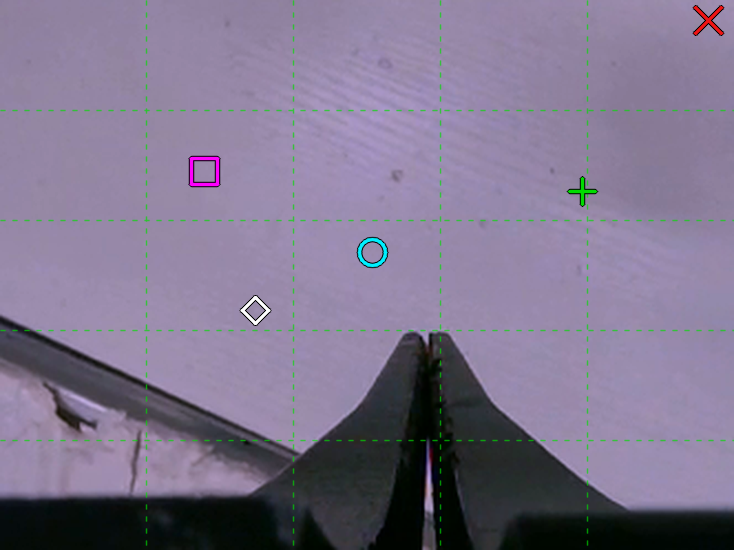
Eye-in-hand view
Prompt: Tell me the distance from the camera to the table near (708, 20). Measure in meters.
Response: about 0.227 m

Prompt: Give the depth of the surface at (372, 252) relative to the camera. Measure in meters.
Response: about 0.290 m

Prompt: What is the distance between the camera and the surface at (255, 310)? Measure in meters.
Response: about 0.316 m

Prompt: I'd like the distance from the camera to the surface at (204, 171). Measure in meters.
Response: about 0.306 m

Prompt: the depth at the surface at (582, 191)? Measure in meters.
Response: about 0.255 m

